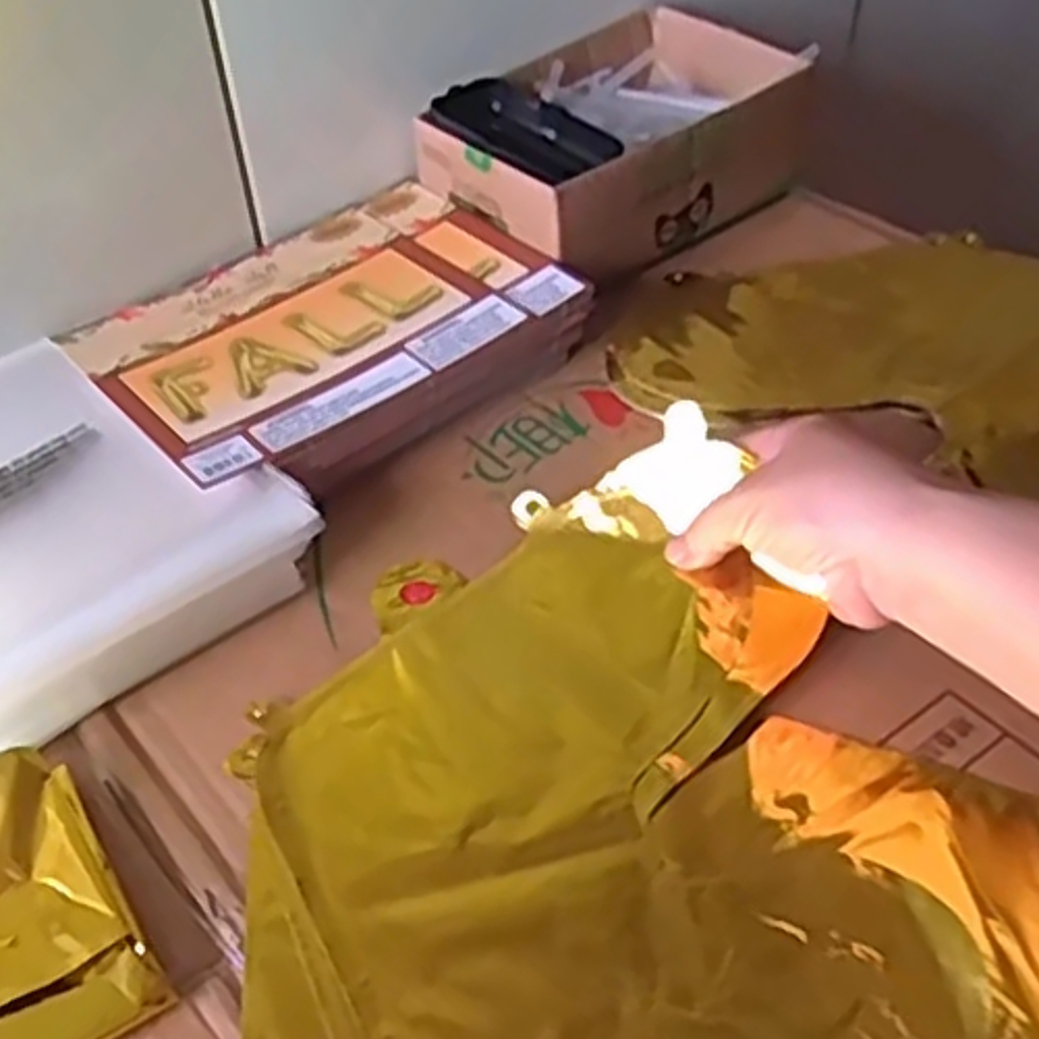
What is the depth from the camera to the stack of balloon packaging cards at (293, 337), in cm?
63.8
